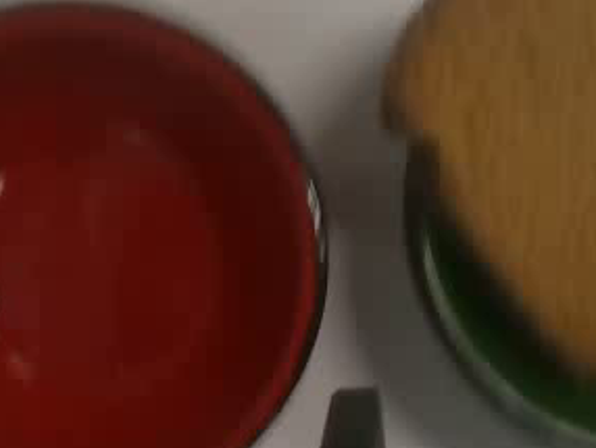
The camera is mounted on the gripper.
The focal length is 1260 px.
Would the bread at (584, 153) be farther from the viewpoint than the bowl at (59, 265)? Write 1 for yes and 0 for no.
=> 0
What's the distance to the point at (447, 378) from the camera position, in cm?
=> around 43.2cm
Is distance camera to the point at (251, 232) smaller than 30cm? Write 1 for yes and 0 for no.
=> 0
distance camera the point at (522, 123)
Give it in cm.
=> around 36.2cm
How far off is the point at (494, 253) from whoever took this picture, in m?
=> around 0.363m
